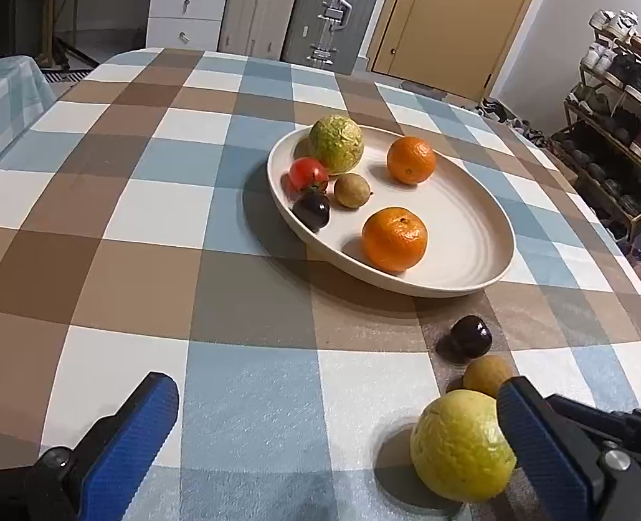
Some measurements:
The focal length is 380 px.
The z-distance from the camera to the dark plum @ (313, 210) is 28 cm.
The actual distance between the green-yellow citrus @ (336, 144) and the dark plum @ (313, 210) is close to 8 cm.
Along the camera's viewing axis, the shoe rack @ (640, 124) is 134 cm out.
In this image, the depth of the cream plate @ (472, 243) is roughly 33 cm.
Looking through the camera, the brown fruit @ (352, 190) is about 31 cm away.
